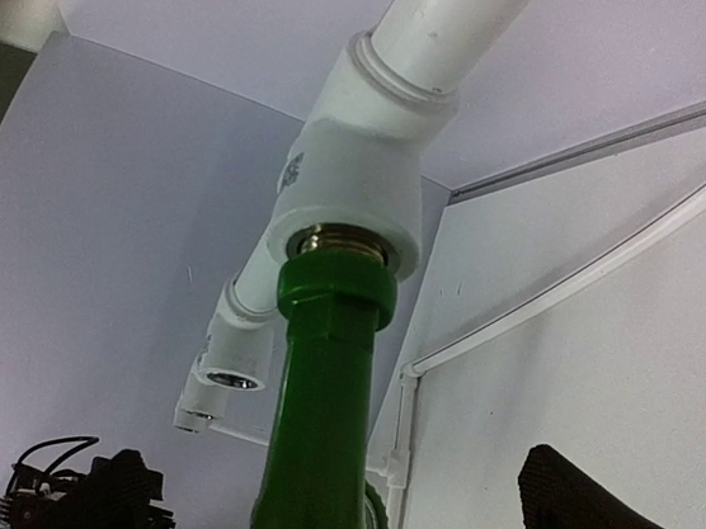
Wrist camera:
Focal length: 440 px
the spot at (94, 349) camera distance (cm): 73
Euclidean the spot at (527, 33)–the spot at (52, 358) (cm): 94
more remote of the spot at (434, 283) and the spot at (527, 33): spot at (434, 283)
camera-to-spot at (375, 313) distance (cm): 11
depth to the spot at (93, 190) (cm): 74
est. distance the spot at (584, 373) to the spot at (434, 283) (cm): 45
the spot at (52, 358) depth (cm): 70
